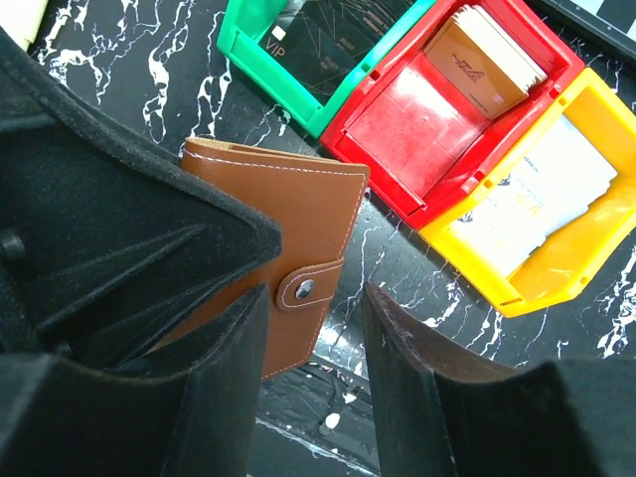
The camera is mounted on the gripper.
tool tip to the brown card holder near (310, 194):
3.8 cm
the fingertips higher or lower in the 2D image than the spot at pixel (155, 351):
higher
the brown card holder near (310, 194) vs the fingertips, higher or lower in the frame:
higher
